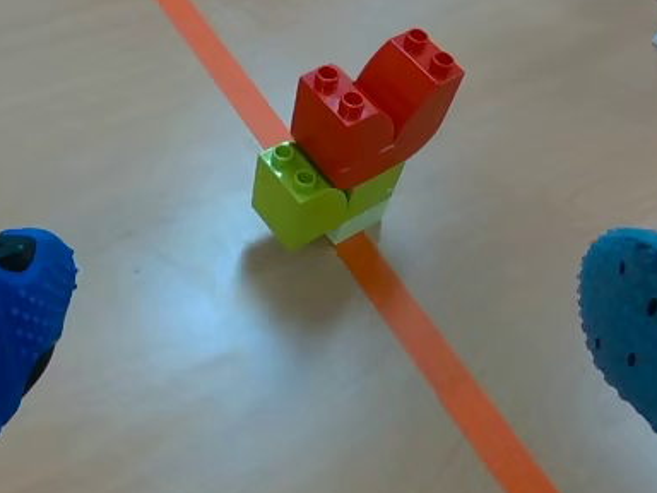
[request] Does point x=118, y=101 fall at a range of less than 600 mm from the camera?
A. No B. Yes
[reply] B
[request] Does point x=264, y=136 fall at a range of less than 200 mm from the camera?
A. Yes B. No
[reply] B
[request] Does point x=194, y=396 fall at a range of less than 480 mm from the camera?
A. Yes B. No
[reply] A
[request] Does point x=497, y=442 fall at a range of less than 140 mm from the camera?
A. Yes B. No
[reply] B
